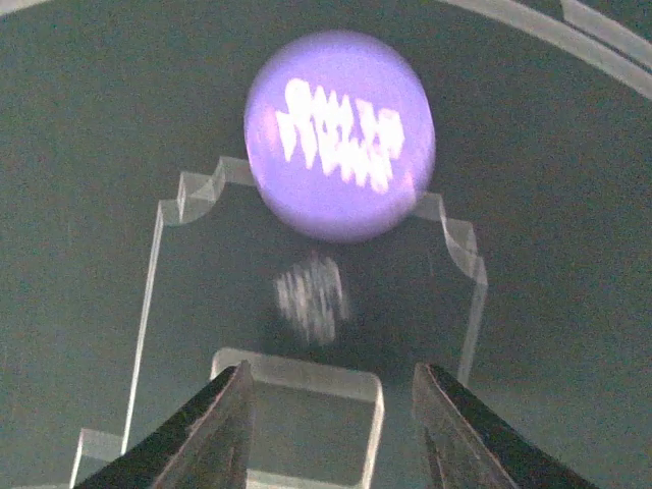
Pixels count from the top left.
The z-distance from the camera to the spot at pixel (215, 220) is 4.0 inches.
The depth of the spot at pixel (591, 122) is 4.0 inches.
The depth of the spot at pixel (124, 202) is 4.0 inches.
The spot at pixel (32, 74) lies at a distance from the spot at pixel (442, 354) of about 5.1 inches.
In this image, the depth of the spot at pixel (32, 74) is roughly 4.0 inches.
